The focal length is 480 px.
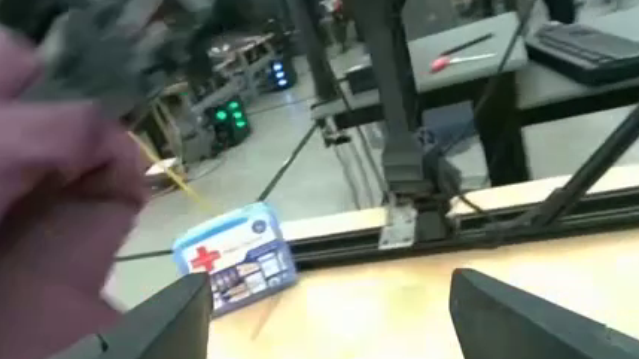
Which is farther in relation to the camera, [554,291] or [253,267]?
[253,267]

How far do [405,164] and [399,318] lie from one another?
20.1 cm

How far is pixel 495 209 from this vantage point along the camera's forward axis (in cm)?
73.1

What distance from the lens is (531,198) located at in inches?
30.13

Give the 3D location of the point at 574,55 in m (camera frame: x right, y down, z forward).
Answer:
(0.514, -0.249, 1.019)

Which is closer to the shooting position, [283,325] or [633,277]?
[633,277]

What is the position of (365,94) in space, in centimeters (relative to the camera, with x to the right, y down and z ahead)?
(10.2, -19.1, 111.1)

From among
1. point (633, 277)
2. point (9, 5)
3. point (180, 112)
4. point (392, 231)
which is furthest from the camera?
point (180, 112)

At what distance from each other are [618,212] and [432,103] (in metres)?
0.48

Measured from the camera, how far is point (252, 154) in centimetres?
473.3

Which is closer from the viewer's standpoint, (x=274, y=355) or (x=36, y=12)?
(x=36, y=12)

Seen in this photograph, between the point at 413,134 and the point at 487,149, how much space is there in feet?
1.55

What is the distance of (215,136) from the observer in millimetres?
5092

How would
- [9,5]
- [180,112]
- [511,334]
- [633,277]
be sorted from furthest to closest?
[180,112], [633,277], [9,5], [511,334]

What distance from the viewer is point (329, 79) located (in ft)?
3.78

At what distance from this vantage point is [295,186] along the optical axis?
139.94 inches

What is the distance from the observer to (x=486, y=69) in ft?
3.29

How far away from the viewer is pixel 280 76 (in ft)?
18.86

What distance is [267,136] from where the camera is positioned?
512.5cm

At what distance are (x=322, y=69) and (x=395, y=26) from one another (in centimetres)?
55.5

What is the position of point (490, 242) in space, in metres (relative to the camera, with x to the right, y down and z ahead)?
(0.235, 0.087, 0.678)

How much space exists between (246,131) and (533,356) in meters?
5.28

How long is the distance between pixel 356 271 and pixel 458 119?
1.582 feet
